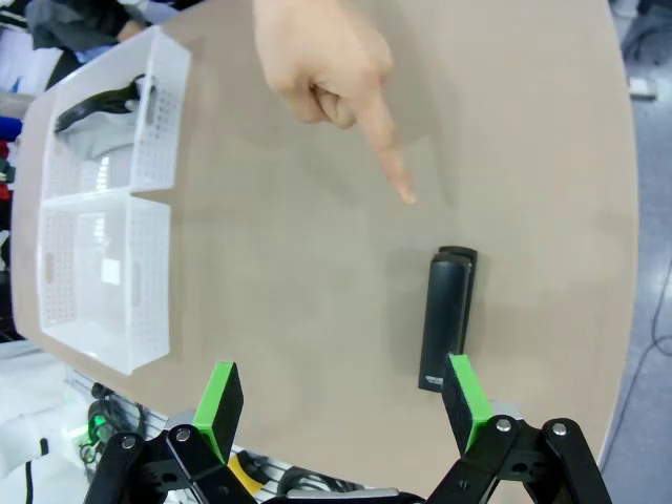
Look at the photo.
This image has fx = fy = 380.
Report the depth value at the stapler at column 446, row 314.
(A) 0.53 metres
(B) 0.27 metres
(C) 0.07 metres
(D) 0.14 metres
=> (B) 0.27 metres
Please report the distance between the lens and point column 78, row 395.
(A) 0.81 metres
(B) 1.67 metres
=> (A) 0.81 metres
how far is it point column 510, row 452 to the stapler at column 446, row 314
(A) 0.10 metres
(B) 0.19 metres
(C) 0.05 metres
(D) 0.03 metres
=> (B) 0.19 metres
